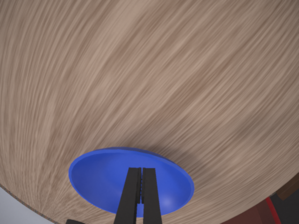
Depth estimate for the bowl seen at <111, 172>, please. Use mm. Approximately 143 millimeters.
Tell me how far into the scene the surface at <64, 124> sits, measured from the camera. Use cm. Approximately 12.2 centimeters.
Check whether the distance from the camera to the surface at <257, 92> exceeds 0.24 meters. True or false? False.
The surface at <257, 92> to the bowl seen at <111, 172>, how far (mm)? Approximately 158 millimeters.
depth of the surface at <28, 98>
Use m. Approximately 0.110 meters.
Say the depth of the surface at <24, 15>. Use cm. Approximately 7.3 centimeters.
